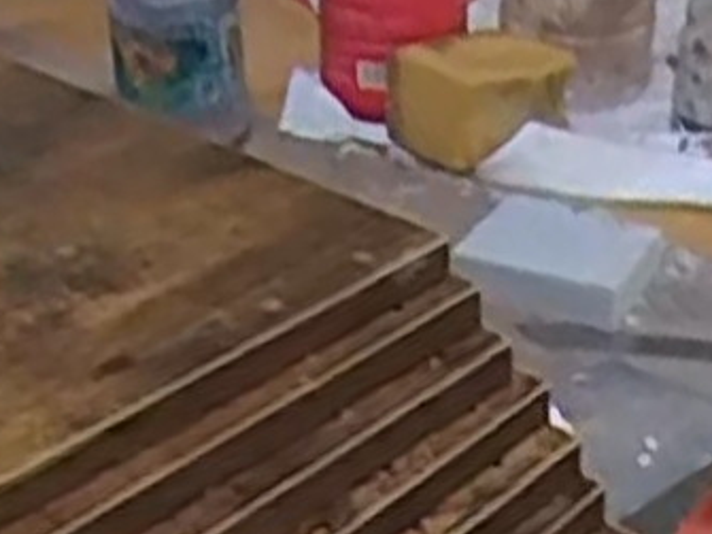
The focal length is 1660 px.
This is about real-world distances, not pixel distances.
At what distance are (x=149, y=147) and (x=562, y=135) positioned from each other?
1.351 feet

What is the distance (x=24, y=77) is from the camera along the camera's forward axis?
53.4 centimetres

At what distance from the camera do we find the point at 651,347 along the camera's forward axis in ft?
2.311

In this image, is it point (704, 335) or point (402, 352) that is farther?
point (704, 335)

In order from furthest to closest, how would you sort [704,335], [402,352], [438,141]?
1. [438,141]
2. [704,335]
3. [402,352]

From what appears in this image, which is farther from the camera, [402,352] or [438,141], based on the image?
[438,141]

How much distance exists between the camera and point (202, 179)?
1.510 ft

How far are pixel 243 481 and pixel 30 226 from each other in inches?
4.22

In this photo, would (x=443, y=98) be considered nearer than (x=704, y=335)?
No

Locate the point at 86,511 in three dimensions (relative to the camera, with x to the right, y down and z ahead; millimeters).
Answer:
(-58, 52, 355)

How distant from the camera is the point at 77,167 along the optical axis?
1.565 ft

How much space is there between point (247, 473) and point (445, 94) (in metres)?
0.499

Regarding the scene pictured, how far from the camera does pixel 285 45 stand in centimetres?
114.9

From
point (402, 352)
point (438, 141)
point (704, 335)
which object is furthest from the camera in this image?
point (438, 141)

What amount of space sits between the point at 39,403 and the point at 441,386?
10.4 centimetres

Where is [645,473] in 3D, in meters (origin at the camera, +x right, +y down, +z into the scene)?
(0.101, 0.072, 0.587)

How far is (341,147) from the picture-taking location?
0.887 metres

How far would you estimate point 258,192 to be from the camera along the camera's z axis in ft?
1.484

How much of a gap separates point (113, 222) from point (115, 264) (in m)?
0.022

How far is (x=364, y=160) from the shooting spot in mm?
867

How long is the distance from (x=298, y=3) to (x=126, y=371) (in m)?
0.791

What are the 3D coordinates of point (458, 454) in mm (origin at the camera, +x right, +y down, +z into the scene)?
(25, 46, 415)

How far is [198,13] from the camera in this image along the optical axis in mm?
823
